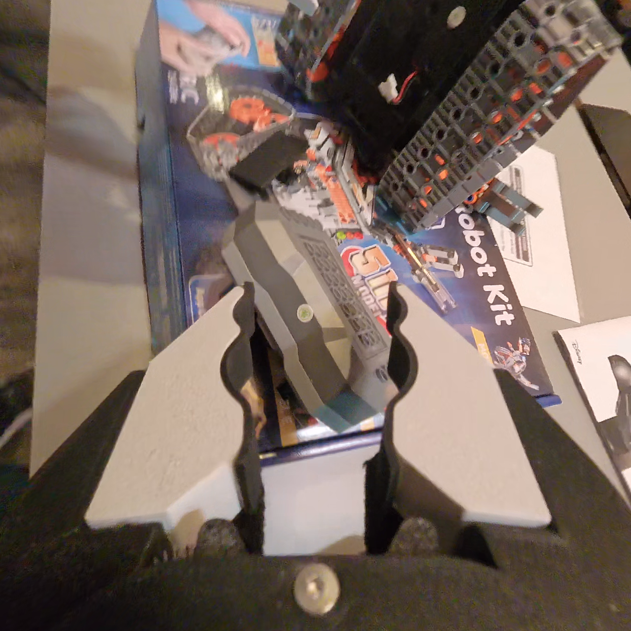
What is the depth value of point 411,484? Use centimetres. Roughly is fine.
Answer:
Point 411,484 sits about 7 centimetres away.
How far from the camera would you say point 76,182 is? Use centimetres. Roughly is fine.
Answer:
Around 27 centimetres.
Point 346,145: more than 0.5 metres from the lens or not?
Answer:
no
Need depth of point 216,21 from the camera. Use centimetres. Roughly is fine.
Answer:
28 centimetres or so.
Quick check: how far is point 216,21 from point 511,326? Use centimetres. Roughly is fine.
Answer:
About 30 centimetres.
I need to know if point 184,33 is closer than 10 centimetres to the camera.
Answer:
no
